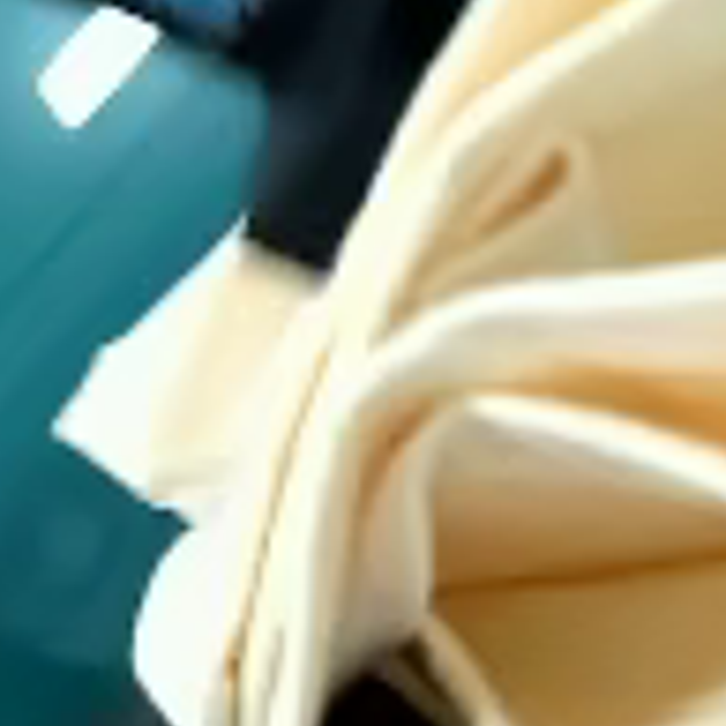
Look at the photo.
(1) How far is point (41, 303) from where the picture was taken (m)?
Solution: 0.599
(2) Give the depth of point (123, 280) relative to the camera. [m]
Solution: 0.579
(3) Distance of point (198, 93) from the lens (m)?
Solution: 0.581
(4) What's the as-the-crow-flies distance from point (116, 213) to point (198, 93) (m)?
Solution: 0.050
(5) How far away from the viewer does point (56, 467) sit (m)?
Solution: 0.578
